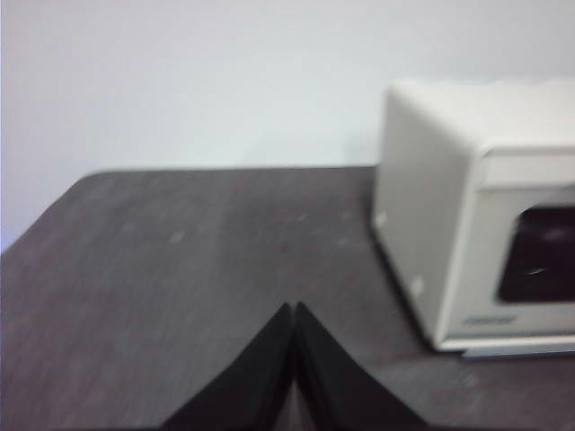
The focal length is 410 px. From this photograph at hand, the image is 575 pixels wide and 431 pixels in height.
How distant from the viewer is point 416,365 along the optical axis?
35.4 centimetres

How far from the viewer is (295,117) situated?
2.375ft

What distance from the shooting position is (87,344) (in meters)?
0.373

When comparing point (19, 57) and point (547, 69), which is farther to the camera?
point (547, 69)

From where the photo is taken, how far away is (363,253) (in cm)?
50.7

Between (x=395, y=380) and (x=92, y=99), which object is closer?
(x=395, y=380)

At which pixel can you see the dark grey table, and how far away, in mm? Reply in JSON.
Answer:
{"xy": [181, 260], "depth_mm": 493}

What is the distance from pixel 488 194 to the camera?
267 millimetres

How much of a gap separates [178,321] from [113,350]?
6.1 centimetres

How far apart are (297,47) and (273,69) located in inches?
2.08

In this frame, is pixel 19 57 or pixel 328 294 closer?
pixel 328 294

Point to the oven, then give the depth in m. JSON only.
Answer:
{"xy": [431, 206], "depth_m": 0.320}

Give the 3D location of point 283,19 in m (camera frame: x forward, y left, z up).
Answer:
(0.643, 0.017, 0.309)

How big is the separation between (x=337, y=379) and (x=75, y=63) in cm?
72.7

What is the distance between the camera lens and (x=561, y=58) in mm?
702

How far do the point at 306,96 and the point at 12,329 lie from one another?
53.4 centimetres

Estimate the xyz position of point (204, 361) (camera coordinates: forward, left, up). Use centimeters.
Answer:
(35.7, 7.9, -12.7)

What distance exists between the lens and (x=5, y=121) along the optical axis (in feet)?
2.240

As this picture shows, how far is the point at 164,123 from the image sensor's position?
0.709 metres
